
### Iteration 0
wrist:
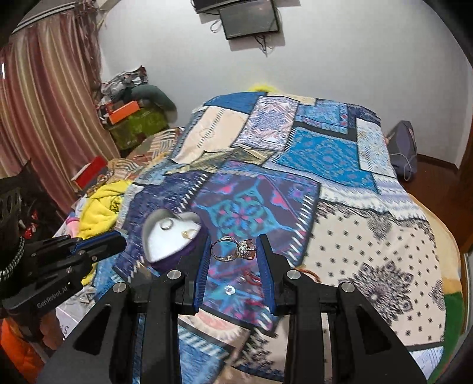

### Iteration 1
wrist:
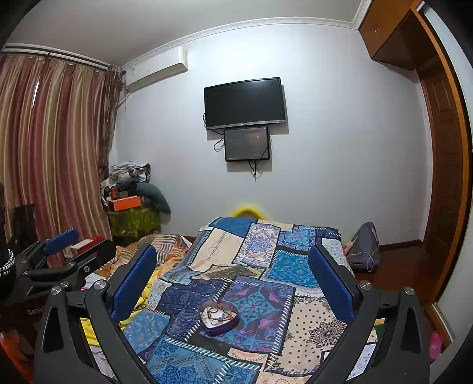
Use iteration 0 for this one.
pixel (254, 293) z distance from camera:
200 millimetres
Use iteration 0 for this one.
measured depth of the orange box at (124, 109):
1239 millimetres
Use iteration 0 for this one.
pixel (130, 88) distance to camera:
1253 millimetres
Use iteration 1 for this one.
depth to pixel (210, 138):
1697 millimetres
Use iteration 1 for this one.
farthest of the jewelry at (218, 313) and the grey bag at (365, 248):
the grey bag
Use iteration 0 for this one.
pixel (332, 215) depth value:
232 millimetres
